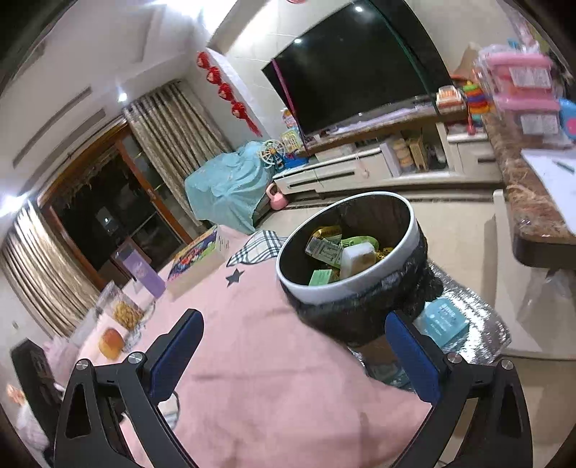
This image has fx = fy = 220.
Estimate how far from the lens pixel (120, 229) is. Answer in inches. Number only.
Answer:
112.6
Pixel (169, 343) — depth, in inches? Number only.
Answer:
3.0
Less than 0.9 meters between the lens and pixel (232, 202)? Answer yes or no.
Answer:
No.
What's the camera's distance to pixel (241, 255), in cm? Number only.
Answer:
48.2
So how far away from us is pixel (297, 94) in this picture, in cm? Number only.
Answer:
133.1
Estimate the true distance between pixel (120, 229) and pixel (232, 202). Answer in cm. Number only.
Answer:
253.8
